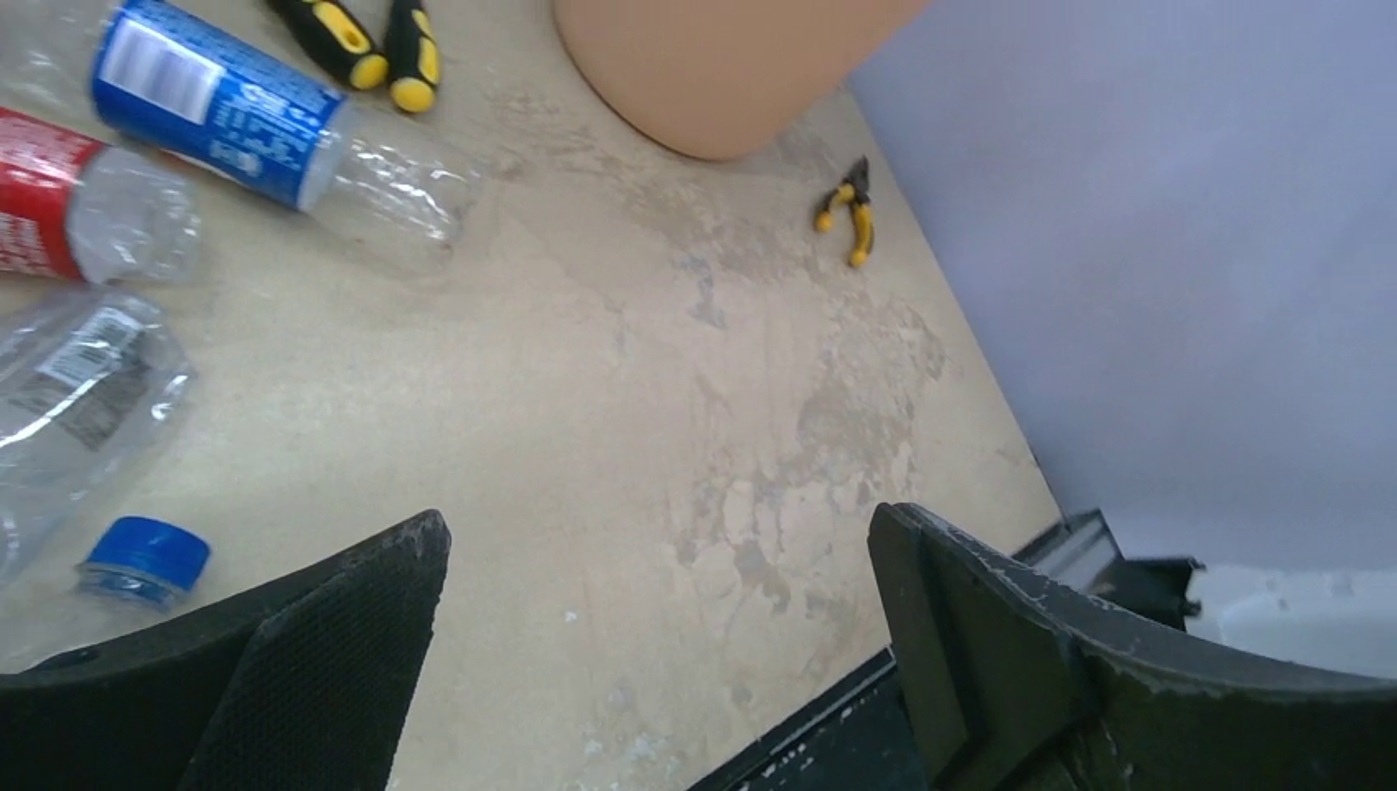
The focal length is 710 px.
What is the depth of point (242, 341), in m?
0.297
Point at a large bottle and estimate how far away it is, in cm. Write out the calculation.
Position in the image: (129, 61)
Edge pixels: (211, 167), (261, 51)
Span in the image = √((261 - 211)² + (167 - 51)²) = 126 px
True span ≈ 5.2 cm
Depth = focal length · true span / span in the image = 710 · 5.2 / 126 = 29.3 cm
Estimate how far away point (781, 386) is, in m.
0.502
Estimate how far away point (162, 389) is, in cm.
25.0
